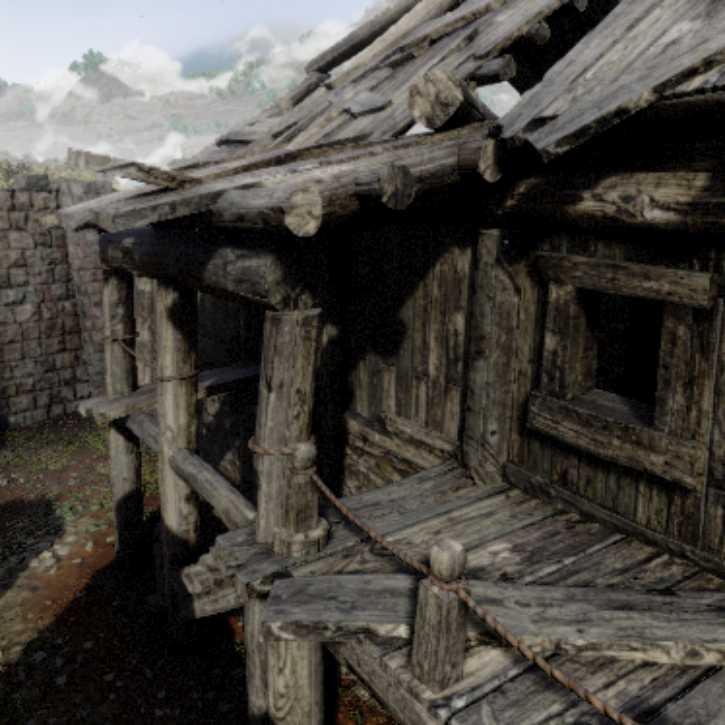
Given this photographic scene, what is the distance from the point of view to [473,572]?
4.47m

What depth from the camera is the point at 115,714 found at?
20.5 feet

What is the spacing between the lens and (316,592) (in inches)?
163

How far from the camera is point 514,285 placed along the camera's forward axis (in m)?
5.58

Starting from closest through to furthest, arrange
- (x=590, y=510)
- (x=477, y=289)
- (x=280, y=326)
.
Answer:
(x=280, y=326) → (x=590, y=510) → (x=477, y=289)

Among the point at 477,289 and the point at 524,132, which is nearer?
the point at 524,132

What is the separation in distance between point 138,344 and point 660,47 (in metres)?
11.5

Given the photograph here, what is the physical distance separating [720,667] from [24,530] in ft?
33.4

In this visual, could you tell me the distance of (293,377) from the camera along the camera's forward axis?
4.53m

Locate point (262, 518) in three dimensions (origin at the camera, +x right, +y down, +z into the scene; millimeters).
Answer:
(-790, 1202, 4734)

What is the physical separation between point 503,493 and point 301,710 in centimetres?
245

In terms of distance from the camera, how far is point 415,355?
660 cm

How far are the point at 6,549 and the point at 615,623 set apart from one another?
9.33 metres

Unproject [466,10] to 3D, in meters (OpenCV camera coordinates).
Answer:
(1.34, -4.73, 8.55)

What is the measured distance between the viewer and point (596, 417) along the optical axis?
505 centimetres

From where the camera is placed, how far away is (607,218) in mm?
4765

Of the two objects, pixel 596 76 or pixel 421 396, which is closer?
pixel 596 76

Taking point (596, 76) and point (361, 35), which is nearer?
point (596, 76)

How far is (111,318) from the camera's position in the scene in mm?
8034

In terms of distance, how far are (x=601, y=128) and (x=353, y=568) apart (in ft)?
11.1

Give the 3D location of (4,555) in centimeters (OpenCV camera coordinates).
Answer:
(-569, 307, 921)

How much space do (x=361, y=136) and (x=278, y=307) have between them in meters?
2.87

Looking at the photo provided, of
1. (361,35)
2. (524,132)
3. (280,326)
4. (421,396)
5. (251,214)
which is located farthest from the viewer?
(361,35)
